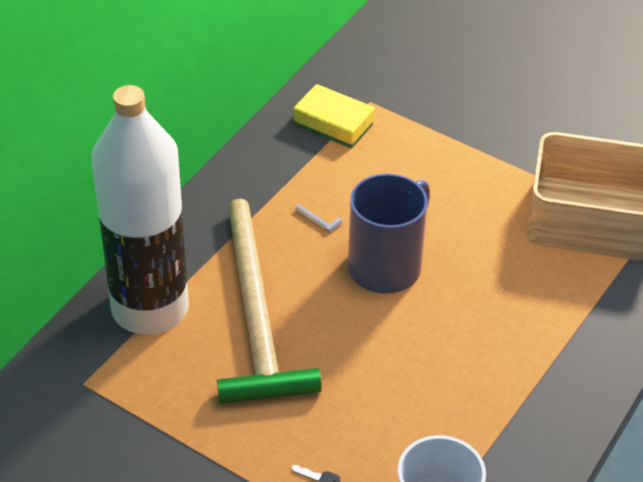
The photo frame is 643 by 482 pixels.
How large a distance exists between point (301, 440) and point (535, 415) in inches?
9.99

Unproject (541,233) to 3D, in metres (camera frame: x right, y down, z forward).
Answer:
(0.259, -0.009, 1.745)

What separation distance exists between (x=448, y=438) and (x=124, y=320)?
0.413 meters

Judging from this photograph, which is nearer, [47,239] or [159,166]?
[159,166]

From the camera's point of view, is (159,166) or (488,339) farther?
(488,339)

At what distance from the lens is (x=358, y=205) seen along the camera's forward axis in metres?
1.691

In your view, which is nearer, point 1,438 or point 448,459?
point 448,459

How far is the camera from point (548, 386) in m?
1.611

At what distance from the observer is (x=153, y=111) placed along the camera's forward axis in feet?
6.842

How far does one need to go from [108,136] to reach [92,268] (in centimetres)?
65.6

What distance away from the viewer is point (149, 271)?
62.21 inches

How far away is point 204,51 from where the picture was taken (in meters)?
2.148

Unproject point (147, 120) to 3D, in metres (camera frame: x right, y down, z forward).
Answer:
(-0.174, -0.120, 1.478)

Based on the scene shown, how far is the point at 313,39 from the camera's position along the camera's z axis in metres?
2.460

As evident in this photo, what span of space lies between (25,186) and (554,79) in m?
0.710

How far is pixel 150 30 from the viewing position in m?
1.993

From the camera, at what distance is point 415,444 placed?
143.3cm
